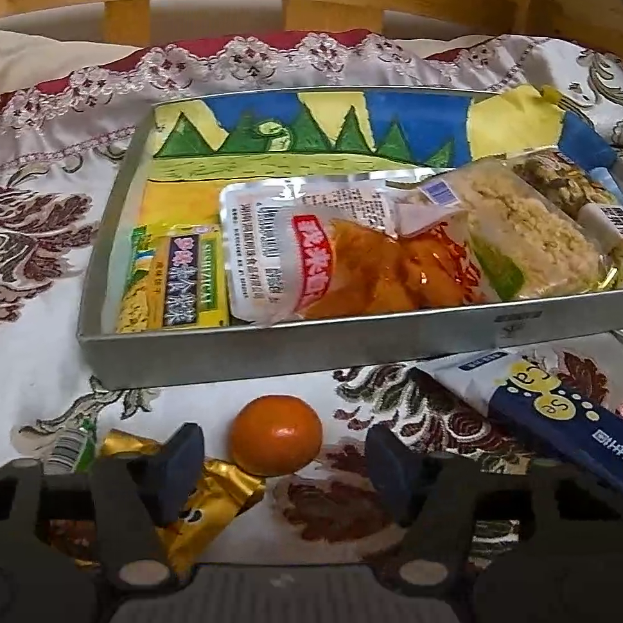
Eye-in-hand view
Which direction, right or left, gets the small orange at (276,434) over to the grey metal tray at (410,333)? right
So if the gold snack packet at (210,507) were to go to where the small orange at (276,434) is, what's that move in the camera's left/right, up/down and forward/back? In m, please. 0.022 metres right, then 0.025 metres up, then 0.007 metres forward
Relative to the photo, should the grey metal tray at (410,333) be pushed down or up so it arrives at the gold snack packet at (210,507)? down
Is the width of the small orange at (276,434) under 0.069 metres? yes
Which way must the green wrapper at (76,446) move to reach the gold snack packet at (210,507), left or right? right
